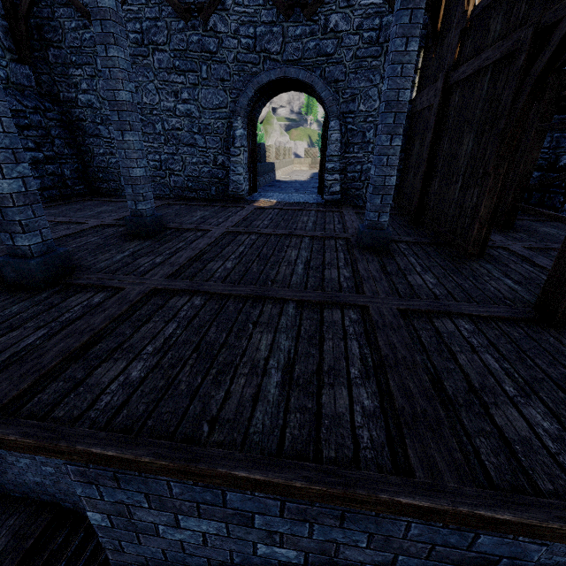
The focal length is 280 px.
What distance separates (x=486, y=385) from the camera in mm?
2240

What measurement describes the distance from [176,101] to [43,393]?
10017 millimetres

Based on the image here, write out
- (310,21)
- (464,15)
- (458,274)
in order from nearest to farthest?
(458,274) → (464,15) → (310,21)

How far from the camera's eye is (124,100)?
486 centimetres

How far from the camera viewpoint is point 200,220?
7.22 meters

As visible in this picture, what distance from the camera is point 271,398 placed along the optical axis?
2076 millimetres

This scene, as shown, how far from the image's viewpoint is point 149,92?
9.27 metres

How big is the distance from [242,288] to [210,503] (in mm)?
2246

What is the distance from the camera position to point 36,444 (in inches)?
67.6

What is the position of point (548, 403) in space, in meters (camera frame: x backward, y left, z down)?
(-2.08, -1.96, 0.89)

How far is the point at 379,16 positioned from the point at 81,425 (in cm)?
1081

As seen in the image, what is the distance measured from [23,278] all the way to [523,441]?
17.0ft

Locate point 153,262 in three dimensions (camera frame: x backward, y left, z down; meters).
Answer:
(-4.52, 2.07, -0.33)

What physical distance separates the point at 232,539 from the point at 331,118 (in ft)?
32.4

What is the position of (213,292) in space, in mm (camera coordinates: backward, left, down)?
(-3549, 871, 116)

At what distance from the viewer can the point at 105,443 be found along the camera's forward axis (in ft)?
5.57

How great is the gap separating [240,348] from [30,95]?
457 inches

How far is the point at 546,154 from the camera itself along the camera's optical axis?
838 centimetres

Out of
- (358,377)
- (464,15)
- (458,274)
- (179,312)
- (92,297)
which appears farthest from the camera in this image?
(464,15)

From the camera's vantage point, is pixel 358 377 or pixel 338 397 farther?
pixel 358 377

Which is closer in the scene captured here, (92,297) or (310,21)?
(92,297)

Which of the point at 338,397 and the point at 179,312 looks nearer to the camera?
the point at 338,397

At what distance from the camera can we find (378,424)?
189 cm
